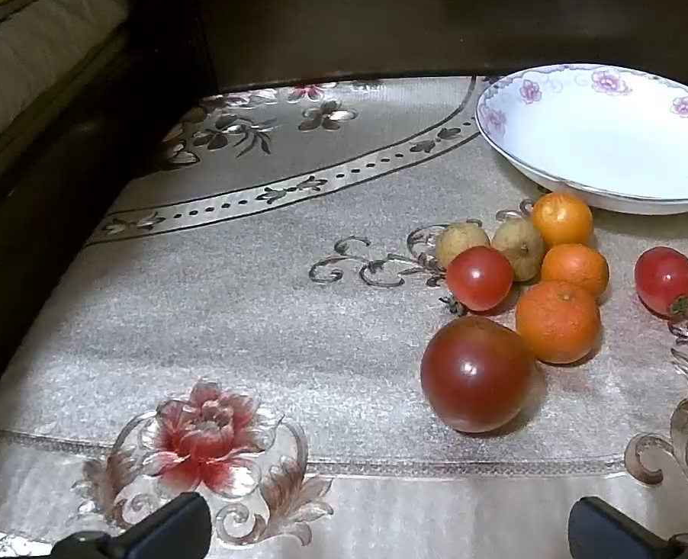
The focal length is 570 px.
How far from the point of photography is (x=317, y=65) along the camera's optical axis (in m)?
0.450

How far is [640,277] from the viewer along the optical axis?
0.236 meters

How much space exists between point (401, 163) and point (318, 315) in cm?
14.0

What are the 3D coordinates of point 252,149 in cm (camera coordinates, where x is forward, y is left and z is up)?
(40.3, 6.6, 9.5)

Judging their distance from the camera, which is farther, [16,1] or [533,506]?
[16,1]

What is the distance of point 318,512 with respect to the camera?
0.617 ft

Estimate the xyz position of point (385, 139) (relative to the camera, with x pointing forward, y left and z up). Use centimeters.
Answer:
(38.5, -2.7, 9.7)

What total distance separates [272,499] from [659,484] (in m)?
0.144

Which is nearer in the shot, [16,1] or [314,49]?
[16,1]

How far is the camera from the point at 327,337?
10.00 inches

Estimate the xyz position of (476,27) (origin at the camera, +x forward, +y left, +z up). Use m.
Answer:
(0.408, -0.098, 0.202)

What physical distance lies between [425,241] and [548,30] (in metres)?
0.236

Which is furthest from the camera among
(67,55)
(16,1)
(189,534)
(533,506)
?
(67,55)

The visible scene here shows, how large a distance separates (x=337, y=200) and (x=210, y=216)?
0.257ft

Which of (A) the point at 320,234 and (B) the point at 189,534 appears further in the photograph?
(A) the point at 320,234

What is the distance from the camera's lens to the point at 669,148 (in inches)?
13.02

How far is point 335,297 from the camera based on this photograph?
0.273 metres

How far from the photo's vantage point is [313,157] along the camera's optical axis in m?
0.381

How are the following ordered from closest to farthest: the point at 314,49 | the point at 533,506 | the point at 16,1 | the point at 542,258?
the point at 533,506, the point at 542,258, the point at 16,1, the point at 314,49

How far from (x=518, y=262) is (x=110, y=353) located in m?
0.200

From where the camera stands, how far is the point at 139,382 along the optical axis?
0.245 metres

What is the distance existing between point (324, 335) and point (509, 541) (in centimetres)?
12.3

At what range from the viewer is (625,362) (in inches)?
8.64
